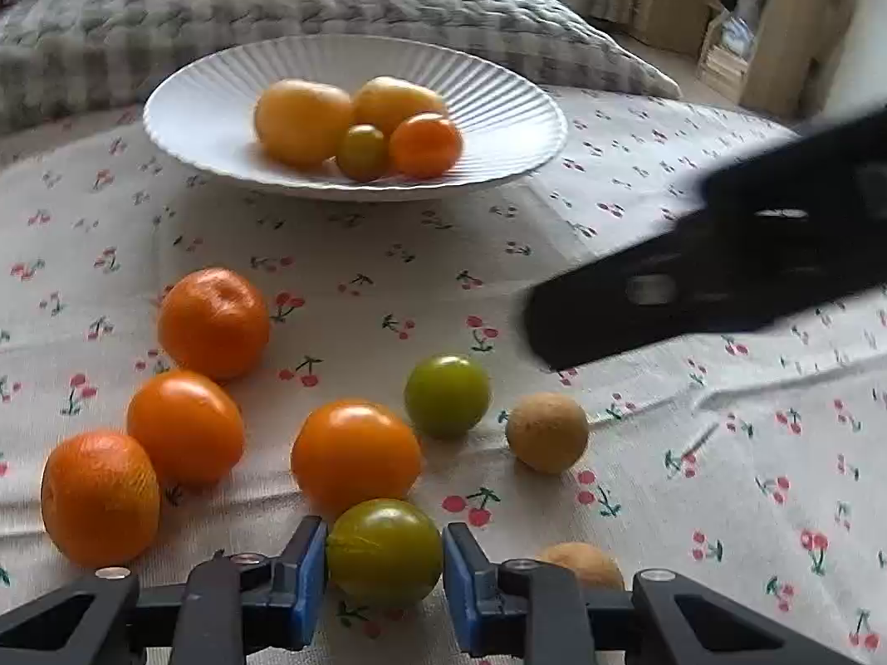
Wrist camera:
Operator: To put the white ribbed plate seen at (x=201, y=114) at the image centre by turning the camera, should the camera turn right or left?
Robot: left
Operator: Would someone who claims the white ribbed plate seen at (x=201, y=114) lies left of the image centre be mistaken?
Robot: no
